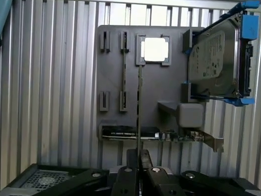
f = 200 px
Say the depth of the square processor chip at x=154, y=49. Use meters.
approximately 0.356 m
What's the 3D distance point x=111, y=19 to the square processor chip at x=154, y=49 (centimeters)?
approximately 10.3 cm
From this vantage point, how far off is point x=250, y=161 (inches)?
approximately 15.8 in
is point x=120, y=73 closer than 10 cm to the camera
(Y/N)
N
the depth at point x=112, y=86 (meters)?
approximately 0.367 m
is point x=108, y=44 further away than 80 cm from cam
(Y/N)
N
